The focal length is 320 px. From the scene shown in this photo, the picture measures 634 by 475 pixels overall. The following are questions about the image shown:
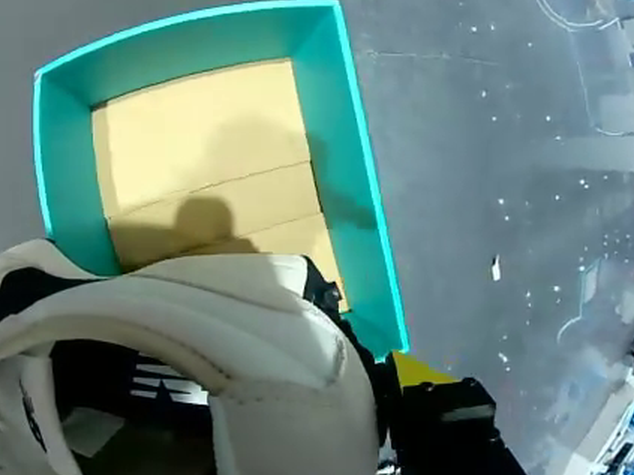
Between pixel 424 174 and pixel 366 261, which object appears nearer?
pixel 366 261

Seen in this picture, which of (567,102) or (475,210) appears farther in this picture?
(567,102)

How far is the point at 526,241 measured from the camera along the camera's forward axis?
550 millimetres

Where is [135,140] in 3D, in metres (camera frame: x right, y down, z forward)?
(-0.225, -0.116, 0.331)

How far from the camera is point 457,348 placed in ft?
1.746

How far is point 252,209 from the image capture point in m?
0.387

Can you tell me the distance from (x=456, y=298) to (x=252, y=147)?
16.26 inches

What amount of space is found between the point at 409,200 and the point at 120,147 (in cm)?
40.6

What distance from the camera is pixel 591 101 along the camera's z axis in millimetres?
586

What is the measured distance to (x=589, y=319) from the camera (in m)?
0.716

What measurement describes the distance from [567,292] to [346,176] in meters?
0.728

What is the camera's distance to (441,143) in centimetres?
45.8

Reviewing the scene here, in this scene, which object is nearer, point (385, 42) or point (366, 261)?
point (366, 261)

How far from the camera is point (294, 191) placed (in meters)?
0.398

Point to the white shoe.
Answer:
(224, 345)

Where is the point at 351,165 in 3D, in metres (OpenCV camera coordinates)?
(0.033, -0.070, 0.303)

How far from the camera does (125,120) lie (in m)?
0.322

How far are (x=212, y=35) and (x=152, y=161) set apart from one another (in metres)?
0.165
